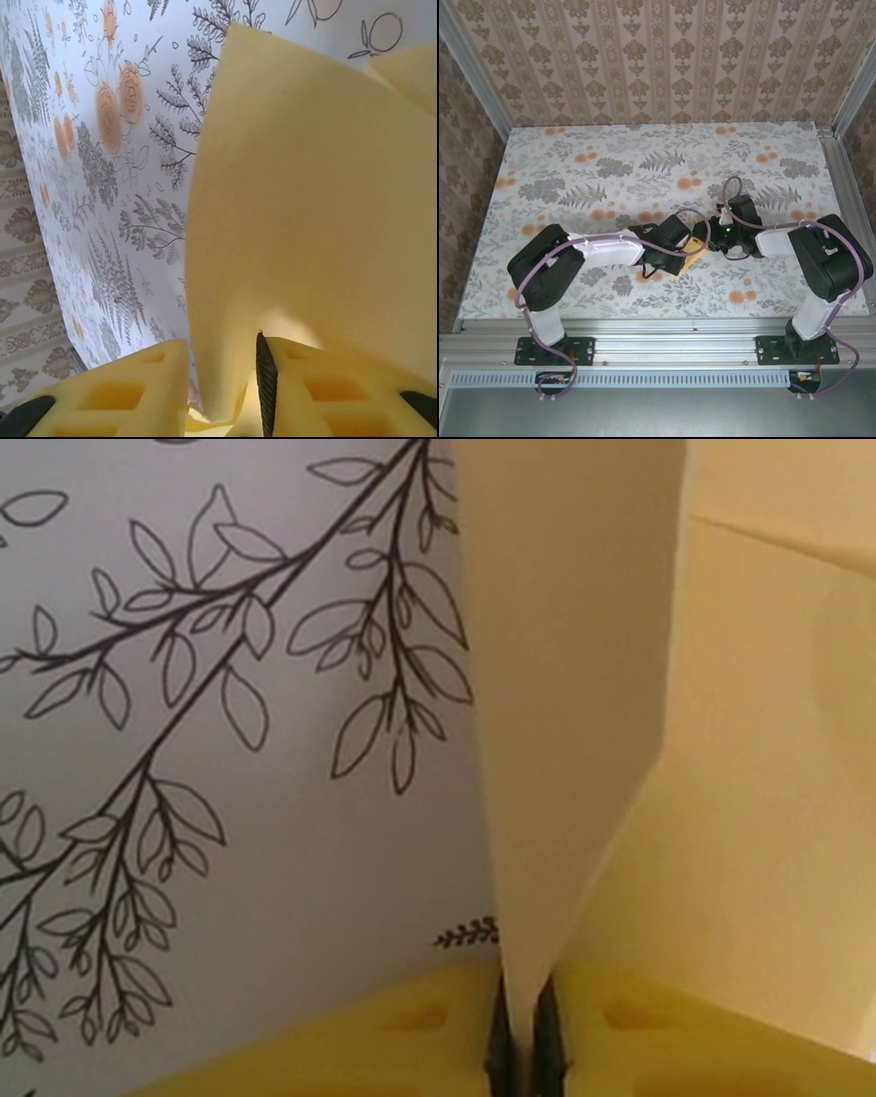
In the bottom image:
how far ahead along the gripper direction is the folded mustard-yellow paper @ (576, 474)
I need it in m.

About 0.016 meters along the axis.

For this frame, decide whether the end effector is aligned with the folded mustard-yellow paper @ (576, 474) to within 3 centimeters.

No.

